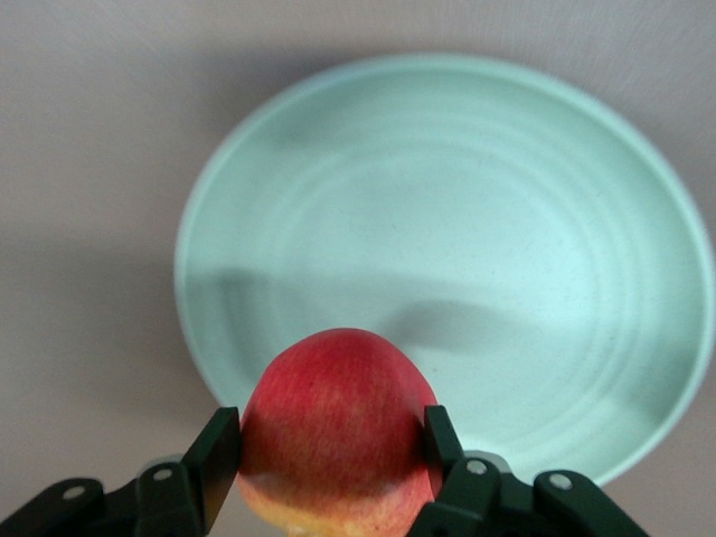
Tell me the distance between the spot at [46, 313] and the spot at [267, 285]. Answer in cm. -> approx 15.9 cm
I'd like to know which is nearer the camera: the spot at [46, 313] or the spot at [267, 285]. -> Should be the spot at [267, 285].
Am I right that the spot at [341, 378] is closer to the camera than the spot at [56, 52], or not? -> yes
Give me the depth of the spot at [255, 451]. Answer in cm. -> Close to 14.0 cm.
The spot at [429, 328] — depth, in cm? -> 20.6 cm from the camera.
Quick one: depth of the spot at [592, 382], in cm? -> Looks like 19.4 cm.
